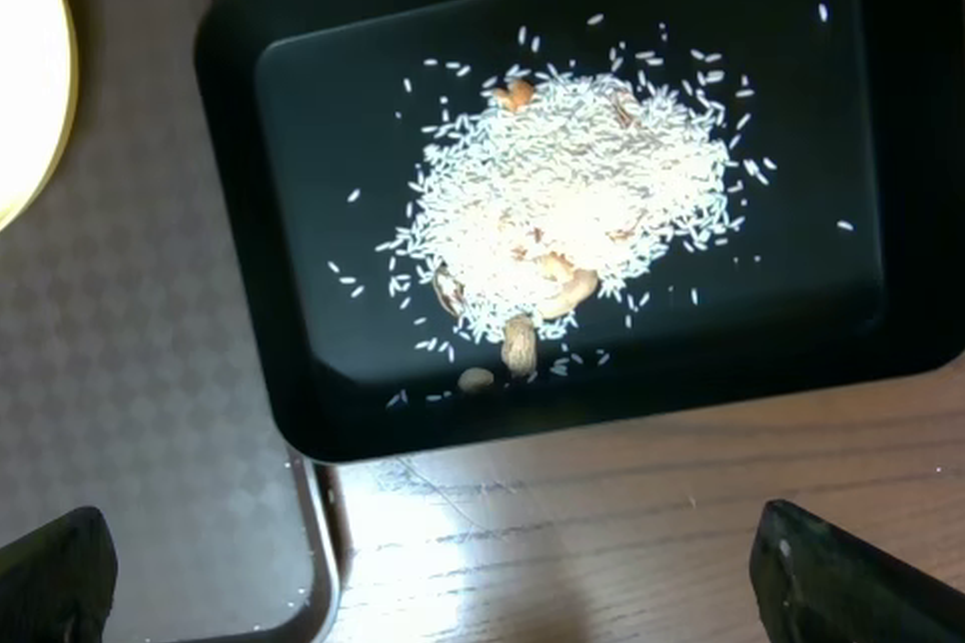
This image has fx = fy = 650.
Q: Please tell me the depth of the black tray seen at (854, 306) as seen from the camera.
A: 27.4 cm.
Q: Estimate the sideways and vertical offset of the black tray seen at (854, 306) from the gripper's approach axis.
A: Right 18.4 cm, down 3.6 cm.
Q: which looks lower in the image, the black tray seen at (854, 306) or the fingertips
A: The fingertips.
